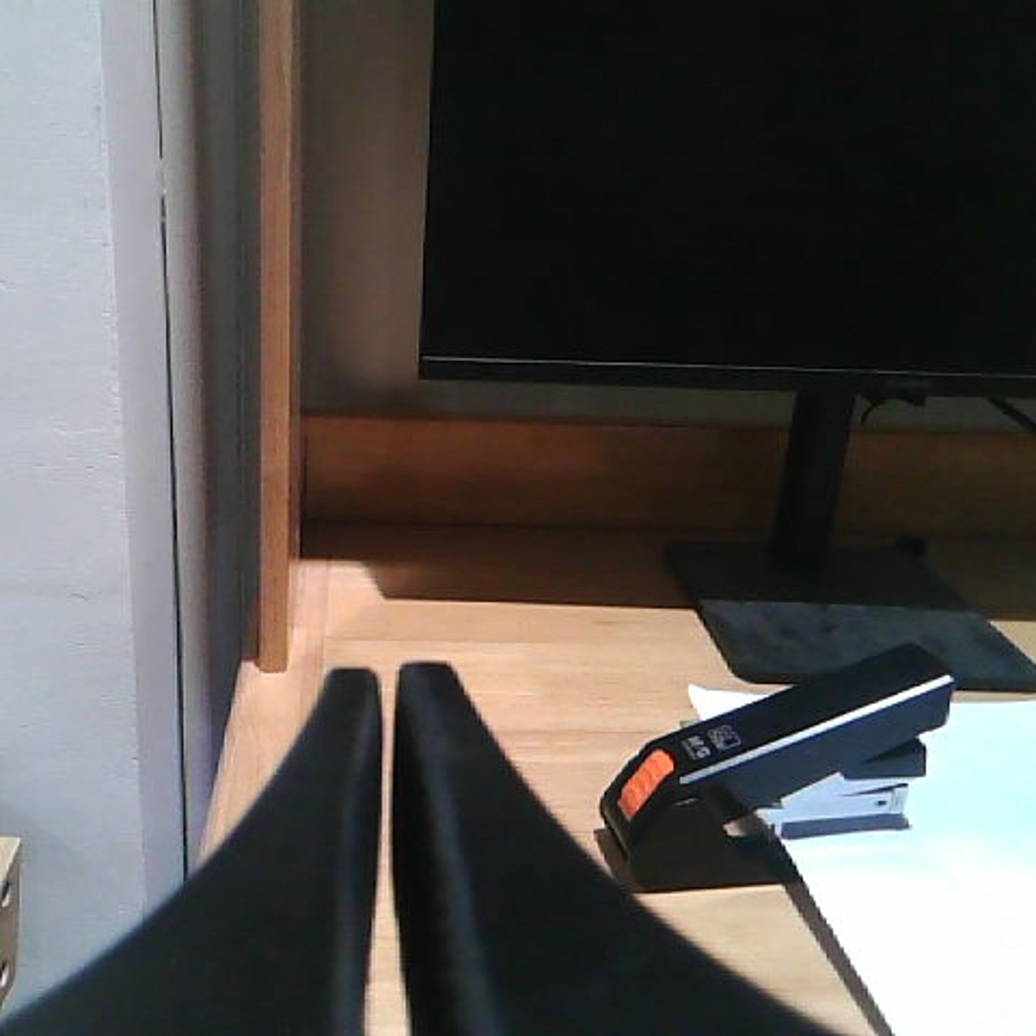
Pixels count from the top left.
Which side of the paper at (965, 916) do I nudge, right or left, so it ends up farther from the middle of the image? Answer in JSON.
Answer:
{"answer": "left"}
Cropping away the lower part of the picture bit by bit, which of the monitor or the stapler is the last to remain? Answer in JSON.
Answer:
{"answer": "the monitor"}
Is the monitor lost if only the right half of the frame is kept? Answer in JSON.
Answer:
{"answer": "no"}
